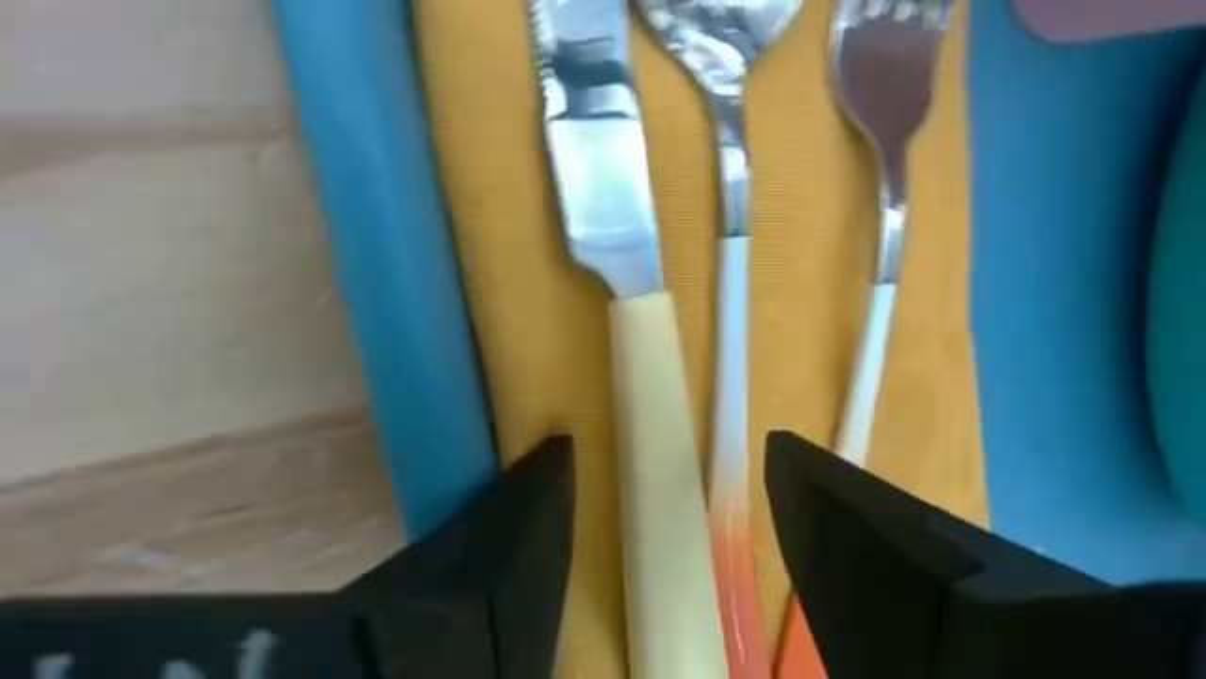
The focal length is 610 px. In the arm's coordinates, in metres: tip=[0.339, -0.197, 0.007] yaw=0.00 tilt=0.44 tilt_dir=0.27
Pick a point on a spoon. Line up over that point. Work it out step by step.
Spoon: pixel (717, 114)
Spot straight below the gripper: (664, 452)
Error right in the image ≈ 0.009 m
Error up in the image ≈ 0.058 m
Image right, in the arm's axes = (cos(yaw), sin(yaw)) = (cos(0.00), sin(0.00)) = (1.000, 0.000)
Image up, in the arm's axes = (-sin(yaw), cos(yaw)) = (0.000, 1.000)
Move = error right × image right + error up × image up = 0.009 × (1.000, 0.000) + 0.058 × (0.000, 1.000) = (0.009, 0.058) m
New position = tip + move = (0.339, -0.197) + (0.009, 0.058) = (0.348, -0.139) m
Length of the move = √(0.009² + 0.058²) = 0.059 m
Lined up already (within 0.02 m)? 0.059 ≥ 0.02, so no
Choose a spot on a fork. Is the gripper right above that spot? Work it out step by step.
Fork: pixel (882, 131)
Spot straight below the gripper: (664, 452)
Error right in the image ≈ 0.050 m
Error up in the image ≈ 0.057 m
Image right, in the arm's axes = (cos(yaw), sin(yaw)) = (cos(0.00), sin(0.00)) = (1.000, 0.000)
Image up, in the arm's axes = (-sin(yaw), cos(yaw)) = (0.000, 1.000)
Move = error right × image right + error up × image up = 0.050 × (1.000, 0.000) + 0.057 × (0.000, 1.000) = (0.050, 0.057) m
New position = tip + move = (0.339, -0.197) + (0.050, 0.057) = (0.389, -0.140) m
Length of the move = √(0.050² + 0.057²) = 0.076 m
Lined up (within 0.02 m)? 0.076 ≥ 0.02, so no
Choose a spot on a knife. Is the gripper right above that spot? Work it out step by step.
Knife: pixel (622, 283)
Spot straight below the gripper: (664, 452)
Error right in the image ≈ -0.011 m
Error up in the image ≈ 0.031 m
Image right, in the arm's axes = (cos(yaw), sin(yaw)) = (cos(0.00), sin(0.00)) = (1.000, 0.000)
Image up, in the arm's axes = (-sin(yaw), cos(yaw)) = (0.000, 1.000)
Move = error right × image right + error up × image up = -0.011 × (1.000, 0.000) + 0.031 × (0.000, 1.000) = (-0.011, 0.031) m
New position = tip + move = (0.339, -0.197) + (-0.011, 0.031) = (0.328, -0.166) m
Length of the move = √((-0.011)² + 0.031²) = 0.033 m
Lined up (within 0.02 m)? 0.033 ≥ 0.02, so no
